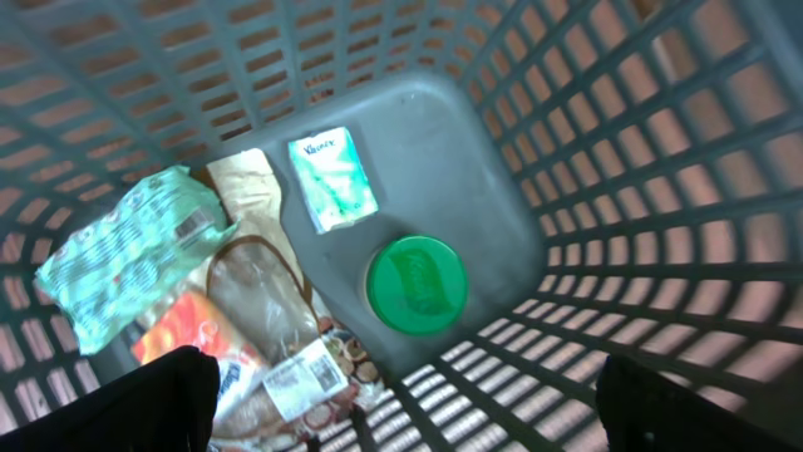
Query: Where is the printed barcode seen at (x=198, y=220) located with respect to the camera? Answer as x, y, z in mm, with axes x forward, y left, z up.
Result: (276, 139, 5)
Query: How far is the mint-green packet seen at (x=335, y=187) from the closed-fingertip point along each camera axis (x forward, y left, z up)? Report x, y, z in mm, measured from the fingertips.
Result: (225, 52, 65)
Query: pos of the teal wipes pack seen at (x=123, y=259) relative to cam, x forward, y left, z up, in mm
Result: (269, 186, -21)
